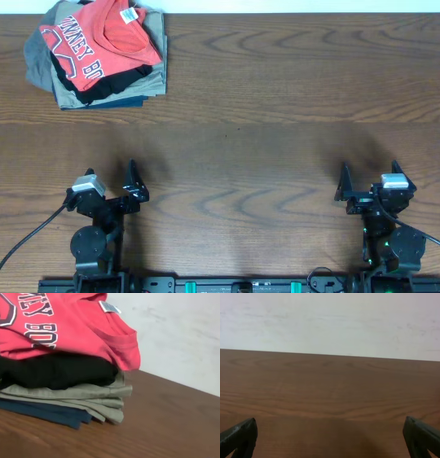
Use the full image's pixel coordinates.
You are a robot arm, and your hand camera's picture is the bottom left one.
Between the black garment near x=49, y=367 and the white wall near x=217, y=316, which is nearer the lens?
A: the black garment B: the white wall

A

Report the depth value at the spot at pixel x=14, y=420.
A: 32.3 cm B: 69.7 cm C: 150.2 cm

A

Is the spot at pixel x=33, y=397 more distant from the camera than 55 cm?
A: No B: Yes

A

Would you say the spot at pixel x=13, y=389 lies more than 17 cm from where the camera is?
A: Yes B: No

A

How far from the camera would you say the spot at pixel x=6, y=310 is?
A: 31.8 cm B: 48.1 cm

A

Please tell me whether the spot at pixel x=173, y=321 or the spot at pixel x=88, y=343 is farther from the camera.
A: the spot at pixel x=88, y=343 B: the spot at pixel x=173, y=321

B

